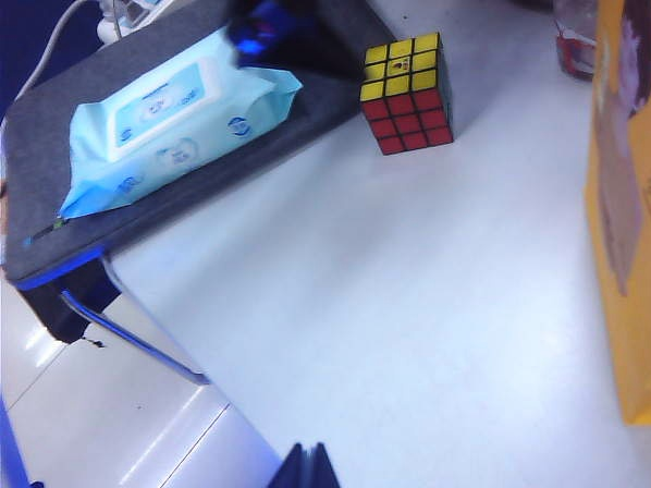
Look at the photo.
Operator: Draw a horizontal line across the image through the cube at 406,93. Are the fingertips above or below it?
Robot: below
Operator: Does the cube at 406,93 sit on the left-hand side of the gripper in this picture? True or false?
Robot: false
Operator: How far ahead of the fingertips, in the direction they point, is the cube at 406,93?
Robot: roughly 11.7 inches
